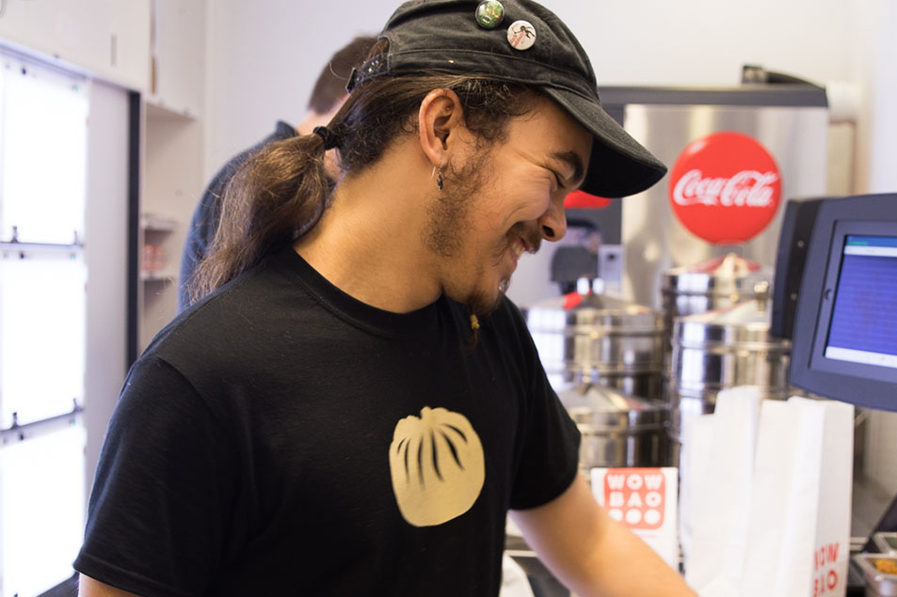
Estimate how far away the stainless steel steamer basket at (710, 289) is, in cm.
297.7
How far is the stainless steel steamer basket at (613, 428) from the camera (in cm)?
261.1
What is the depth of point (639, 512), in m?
1.820
